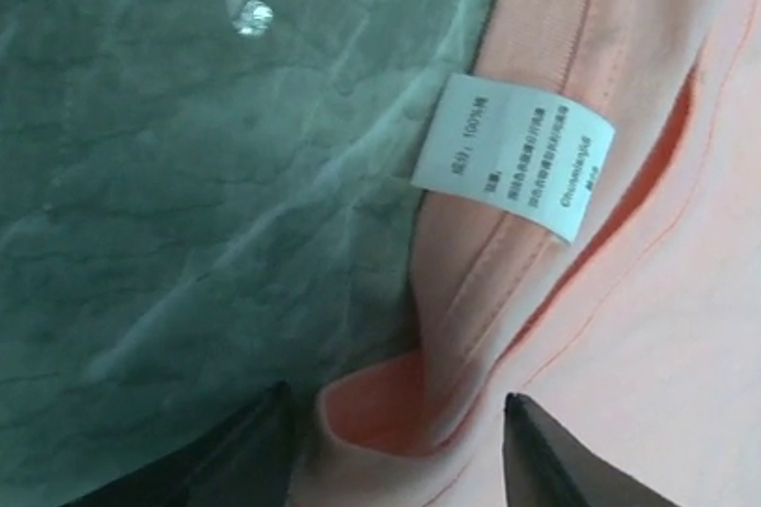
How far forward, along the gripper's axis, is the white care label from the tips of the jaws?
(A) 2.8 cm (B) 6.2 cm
(A)
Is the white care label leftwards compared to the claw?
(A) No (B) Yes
(A)
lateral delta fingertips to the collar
0.5 cm to the left
